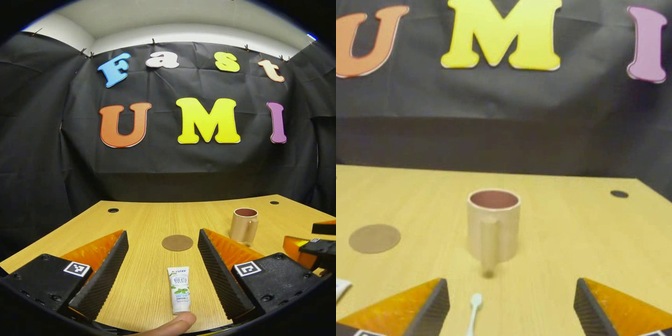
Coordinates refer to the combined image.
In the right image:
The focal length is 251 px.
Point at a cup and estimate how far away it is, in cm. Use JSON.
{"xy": [494, 224], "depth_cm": 29.4}
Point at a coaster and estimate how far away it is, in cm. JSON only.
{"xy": [373, 238], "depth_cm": 36.3}
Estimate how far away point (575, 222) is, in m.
0.47
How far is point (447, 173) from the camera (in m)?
0.72
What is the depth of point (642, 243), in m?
0.39
